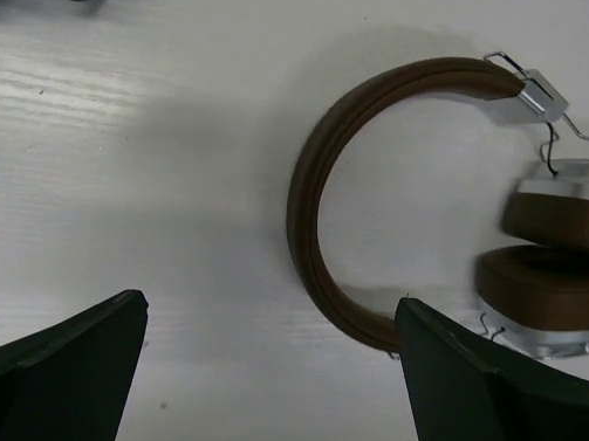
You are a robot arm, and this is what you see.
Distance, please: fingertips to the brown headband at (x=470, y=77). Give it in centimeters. ~14.9 centimeters.
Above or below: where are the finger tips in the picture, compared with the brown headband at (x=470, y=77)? Below.
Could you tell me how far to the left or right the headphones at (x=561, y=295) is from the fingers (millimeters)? 139 millimeters to the right.
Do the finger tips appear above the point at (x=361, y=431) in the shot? Yes.
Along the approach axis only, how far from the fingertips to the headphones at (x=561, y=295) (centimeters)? ~4.4 centimeters.
